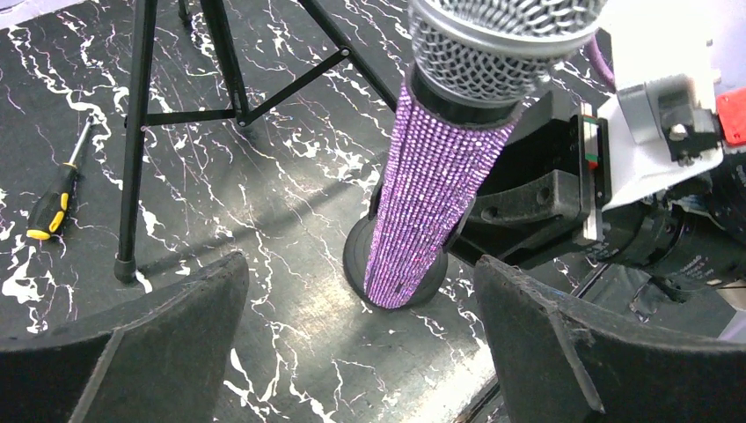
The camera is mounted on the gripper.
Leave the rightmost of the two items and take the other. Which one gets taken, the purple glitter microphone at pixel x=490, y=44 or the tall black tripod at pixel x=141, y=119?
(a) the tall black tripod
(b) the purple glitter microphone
a
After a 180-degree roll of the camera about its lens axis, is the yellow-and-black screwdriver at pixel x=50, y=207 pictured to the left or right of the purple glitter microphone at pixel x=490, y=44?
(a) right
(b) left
a
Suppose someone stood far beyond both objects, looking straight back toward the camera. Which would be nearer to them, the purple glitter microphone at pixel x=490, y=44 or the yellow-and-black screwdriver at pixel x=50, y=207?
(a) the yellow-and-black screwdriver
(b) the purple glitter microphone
a
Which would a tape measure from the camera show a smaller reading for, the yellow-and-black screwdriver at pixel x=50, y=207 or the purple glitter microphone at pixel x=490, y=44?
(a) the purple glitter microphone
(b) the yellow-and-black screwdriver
a
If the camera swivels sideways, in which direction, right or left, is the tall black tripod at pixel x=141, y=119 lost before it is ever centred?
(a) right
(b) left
a
